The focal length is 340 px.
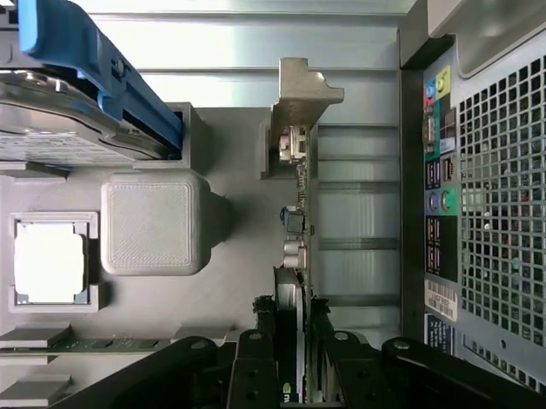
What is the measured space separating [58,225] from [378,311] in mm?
218

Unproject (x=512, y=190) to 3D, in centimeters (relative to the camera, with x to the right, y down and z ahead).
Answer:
(9.9, -0.6, 14.0)

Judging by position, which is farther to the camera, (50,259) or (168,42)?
(168,42)

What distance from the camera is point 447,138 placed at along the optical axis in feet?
0.62

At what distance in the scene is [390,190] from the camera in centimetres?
23.2

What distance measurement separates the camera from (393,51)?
232 mm

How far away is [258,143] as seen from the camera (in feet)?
0.70

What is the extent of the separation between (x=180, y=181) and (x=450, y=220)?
0.511 feet

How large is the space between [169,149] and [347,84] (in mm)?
130

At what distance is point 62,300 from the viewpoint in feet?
0.71

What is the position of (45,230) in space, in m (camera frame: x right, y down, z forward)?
(-0.145, 0.017, 0.216)

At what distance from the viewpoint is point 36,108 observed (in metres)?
0.10

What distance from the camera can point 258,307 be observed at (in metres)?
0.14

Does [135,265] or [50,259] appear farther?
[50,259]

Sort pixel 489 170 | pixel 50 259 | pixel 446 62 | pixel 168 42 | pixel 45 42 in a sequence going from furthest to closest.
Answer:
pixel 168 42
pixel 50 259
pixel 446 62
pixel 489 170
pixel 45 42

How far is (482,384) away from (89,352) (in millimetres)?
216

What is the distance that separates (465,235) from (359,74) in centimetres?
12.8

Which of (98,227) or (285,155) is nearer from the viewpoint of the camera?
(285,155)

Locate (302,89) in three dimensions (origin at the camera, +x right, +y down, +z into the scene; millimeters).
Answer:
(10, -39, 116)

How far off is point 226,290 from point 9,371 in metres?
0.16

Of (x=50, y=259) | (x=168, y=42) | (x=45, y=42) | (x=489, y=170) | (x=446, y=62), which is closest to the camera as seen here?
(x=45, y=42)

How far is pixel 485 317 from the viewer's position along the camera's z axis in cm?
16.0

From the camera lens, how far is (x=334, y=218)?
23.4 centimetres
